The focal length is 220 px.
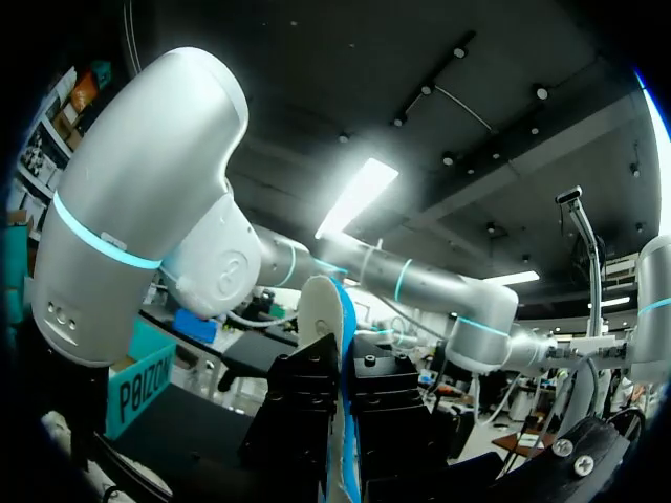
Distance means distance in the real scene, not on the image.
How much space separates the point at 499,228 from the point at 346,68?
273.4cm

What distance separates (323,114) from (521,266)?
3.989 m

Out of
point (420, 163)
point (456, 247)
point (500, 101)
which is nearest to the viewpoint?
point (500, 101)

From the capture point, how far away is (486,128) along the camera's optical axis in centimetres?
139.5

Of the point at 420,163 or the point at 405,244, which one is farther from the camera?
the point at 405,244

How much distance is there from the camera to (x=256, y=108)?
1.925 m

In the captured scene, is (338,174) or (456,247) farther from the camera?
(456,247)

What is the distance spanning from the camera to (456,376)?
1681 millimetres

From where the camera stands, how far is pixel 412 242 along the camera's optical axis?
11.954 feet

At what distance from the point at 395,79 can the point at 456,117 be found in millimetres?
619

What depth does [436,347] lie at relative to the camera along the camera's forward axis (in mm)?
1998

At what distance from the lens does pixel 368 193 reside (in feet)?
6.285

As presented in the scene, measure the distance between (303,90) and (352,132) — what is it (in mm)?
676

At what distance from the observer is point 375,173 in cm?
167.3

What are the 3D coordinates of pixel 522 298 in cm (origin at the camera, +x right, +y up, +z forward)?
(396.7, -88.8, 360.7)

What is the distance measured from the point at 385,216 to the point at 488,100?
7.401 ft

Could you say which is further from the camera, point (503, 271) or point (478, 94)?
point (503, 271)

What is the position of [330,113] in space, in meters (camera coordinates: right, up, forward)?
(-0.108, 1.420, 1.855)

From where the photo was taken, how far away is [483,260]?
131.85 inches

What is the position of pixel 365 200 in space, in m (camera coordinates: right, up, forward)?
(0.222, 0.535, 2.029)

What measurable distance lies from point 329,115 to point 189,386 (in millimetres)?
2723

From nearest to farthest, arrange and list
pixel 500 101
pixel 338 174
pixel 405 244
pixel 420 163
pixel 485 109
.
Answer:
pixel 500 101 → pixel 485 109 → pixel 420 163 → pixel 338 174 → pixel 405 244

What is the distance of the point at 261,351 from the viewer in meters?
1.617
